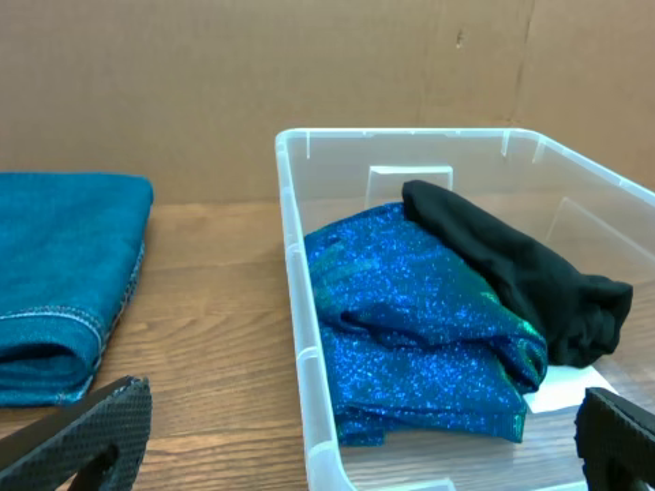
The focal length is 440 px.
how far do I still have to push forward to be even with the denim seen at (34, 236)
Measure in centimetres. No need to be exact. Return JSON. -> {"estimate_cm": 28}
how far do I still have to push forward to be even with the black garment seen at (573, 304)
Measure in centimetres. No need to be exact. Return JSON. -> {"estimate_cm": 19}
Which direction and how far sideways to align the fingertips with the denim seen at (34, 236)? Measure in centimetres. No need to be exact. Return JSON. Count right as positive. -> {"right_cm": -29}
